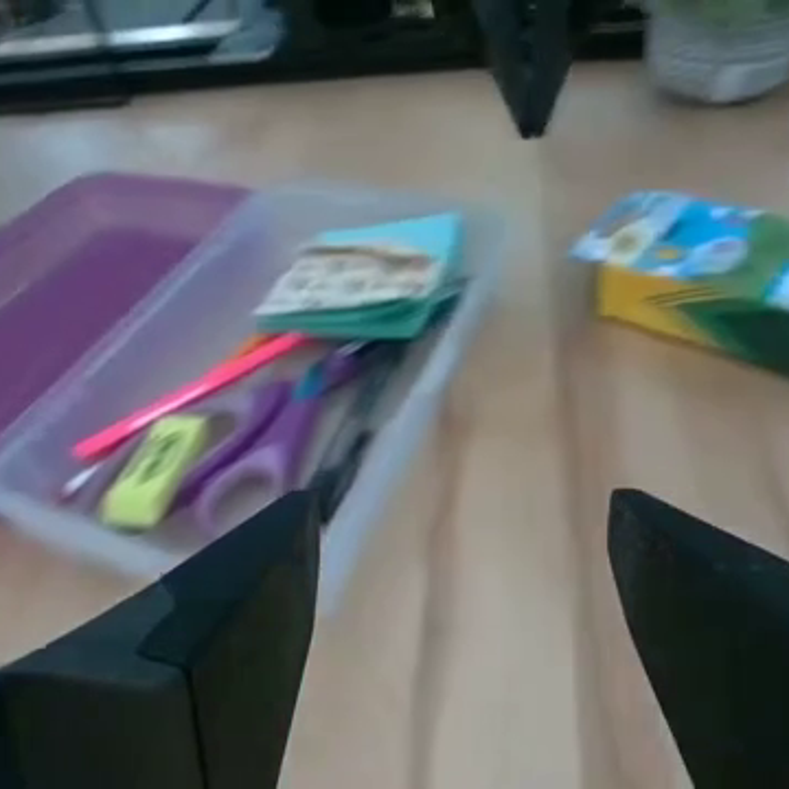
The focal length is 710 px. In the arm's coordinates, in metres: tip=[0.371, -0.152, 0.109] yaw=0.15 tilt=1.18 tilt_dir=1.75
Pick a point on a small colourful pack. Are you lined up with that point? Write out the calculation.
Small colourful pack: pixel (744, 281)
Where the gripper would land if it went straight down: below the image
Offset right in the image ≈ 0.118 m
Offset up in the image ≈ 0.167 m
Image right, in the arm's axes = (cos(yaw), sin(yaw)) = (cos(0.15), sin(0.15)) = (0.989, 0.149)
Image up, in the arm's axes = (-sin(yaw), cos(yaw)) = (-0.149, 0.989)
Move = offset right × image right + offset up × image up = 0.118 × (0.989, 0.149) + 0.167 × (-0.149, 0.989) = (0.092, 0.183) m
Goal = tip + move = (0.371, -0.152) + (0.092, 0.183) = (0.463, 0.031) m
Length of the move = √(0.092² + 0.183²) = 0.205 m
Lined up (within 0.02 m)? 0.205 ≥ 0.02, so no
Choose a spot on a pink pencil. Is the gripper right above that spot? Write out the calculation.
Pink pencil: pixel (272, 349)
Where the gripper would land if it went straight down: below the image
Offset right in the image ≈ -0.075 m
Offset up in the image ≈ 0.174 m
Image right, in the arm's axes = (cos(yaw), sin(yaw)) = (cos(0.15), sin(0.15)) = (0.989, 0.149)
Image up, in the arm's axes = (-sin(yaw), cos(yaw)) = (-0.149, 0.989)
Move = offset right × image right + offset up × image up = -0.075 × (0.989, 0.149) + 0.174 × (-0.149, 0.989) = (-0.100, 0.161) m
Goal = tip + move = (0.371, -0.152) + (-0.100, 0.161) = (0.271, 0.009) m
Length of the move = √((-0.100)² + 0.161²) = 0.190 m
Lined up (within 0.02 m)? 0.190 ≥ 0.02, so no
